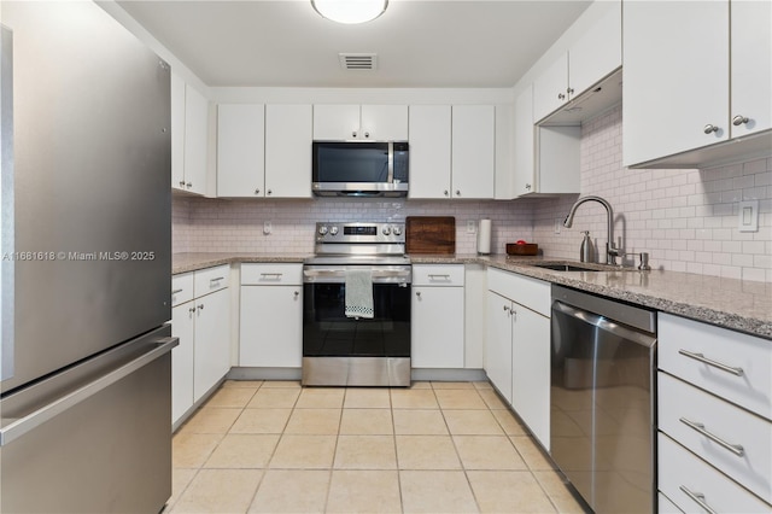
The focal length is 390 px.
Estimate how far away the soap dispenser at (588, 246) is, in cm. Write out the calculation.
Opposite edges: (587, 230), (587, 262)
Actual size ≈ 19.1 cm
Size in pixels = 262 - 230 = 32 px
Distance from the camera = focal length * actual size / size in pixels = 390 * 19.1 / 32 = 232.8 cm
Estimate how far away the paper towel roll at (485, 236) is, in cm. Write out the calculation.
Opposite edges: (485, 218), (484, 254)
Actual size ≈ 29.2 cm
Size in pixels = sqrt((485 - 484)^2 + (254 - 218)^2) = 36 px
Distance from the camera = focal length * actual size / size in pixels = 390 * 29.2 / 36 = 316.3 cm
